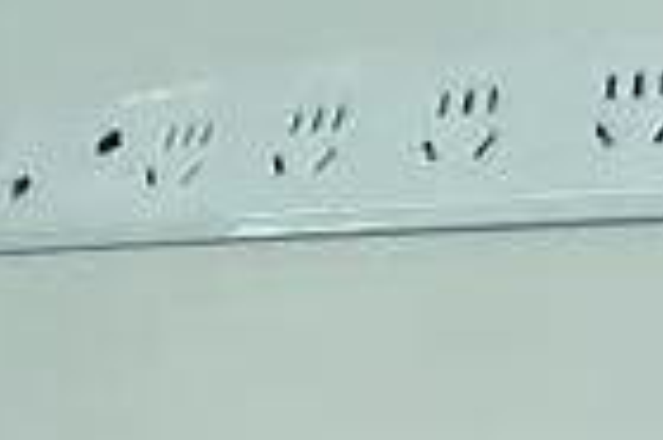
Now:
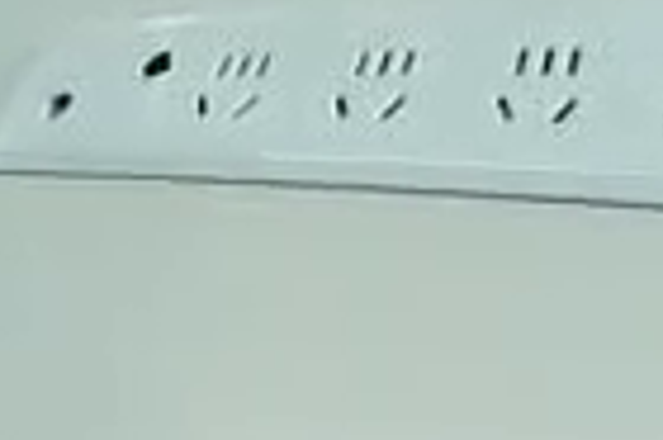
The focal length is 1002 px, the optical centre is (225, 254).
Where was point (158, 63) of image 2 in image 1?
[109, 141]
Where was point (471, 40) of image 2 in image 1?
[395, 92]
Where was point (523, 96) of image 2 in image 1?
[445, 137]
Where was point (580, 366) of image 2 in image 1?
[511, 377]
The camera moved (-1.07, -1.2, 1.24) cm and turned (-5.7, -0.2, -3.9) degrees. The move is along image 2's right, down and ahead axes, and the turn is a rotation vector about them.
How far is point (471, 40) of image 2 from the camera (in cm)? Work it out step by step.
In image 1: (395, 92)
Lens distortion: too large to triangulate
Depth ≈ 23.4 cm
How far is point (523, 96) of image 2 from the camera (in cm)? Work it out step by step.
In image 1: (445, 137)
Lens distortion: too large to triangulate
Depth ≈ 21.6 cm
